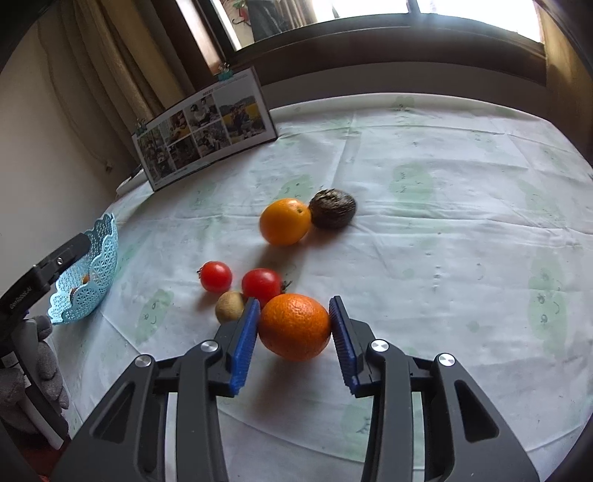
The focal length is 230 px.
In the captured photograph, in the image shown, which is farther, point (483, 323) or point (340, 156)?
point (340, 156)

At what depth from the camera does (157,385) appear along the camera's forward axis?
0.060m

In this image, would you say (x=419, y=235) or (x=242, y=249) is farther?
(x=242, y=249)

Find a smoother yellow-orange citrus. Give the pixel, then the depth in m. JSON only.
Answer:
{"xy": [284, 221], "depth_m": 0.168}

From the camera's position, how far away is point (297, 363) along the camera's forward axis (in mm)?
126

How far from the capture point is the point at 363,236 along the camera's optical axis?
0.564 feet

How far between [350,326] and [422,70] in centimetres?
70.5

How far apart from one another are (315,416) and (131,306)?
0.231 meters

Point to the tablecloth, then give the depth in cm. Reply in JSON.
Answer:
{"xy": [445, 230], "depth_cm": 14.8}

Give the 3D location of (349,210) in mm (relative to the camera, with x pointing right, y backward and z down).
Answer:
(44, -178, -27)

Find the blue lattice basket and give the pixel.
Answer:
(97, 267)

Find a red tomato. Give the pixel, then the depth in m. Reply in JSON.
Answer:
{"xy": [261, 286], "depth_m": 0.145}

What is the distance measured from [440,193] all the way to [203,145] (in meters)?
0.386

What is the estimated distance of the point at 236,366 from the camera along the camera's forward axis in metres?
0.071

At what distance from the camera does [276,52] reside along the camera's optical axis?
52.6cm

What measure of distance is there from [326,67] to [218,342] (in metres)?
0.739

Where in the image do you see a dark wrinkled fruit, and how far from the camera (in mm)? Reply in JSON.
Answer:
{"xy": [333, 213], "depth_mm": 177}

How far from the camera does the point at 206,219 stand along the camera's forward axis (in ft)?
0.861

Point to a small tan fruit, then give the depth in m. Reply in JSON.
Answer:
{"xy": [229, 306], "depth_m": 0.142}

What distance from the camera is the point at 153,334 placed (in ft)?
0.565

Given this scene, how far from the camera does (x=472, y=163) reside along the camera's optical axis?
0.183 m

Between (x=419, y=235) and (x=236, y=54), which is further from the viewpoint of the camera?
(x=236, y=54)

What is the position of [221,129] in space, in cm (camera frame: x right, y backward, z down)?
(-13.1, -35.4, -20.4)
